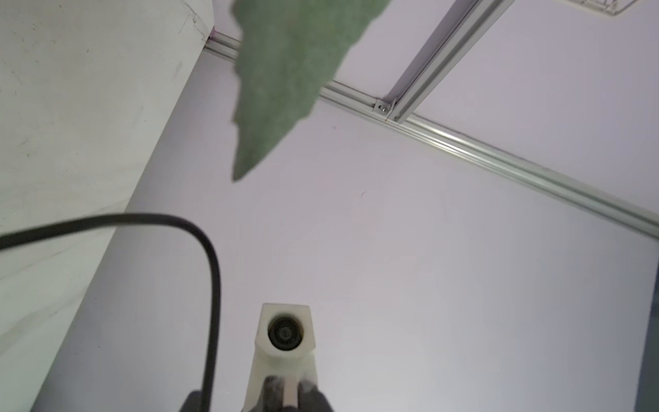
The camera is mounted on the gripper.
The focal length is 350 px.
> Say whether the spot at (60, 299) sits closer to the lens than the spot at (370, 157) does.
yes
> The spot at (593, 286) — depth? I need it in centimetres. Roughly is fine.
74
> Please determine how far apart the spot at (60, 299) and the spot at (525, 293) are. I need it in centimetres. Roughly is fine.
78
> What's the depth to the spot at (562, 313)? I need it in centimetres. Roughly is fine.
72
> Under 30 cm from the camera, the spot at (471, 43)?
no
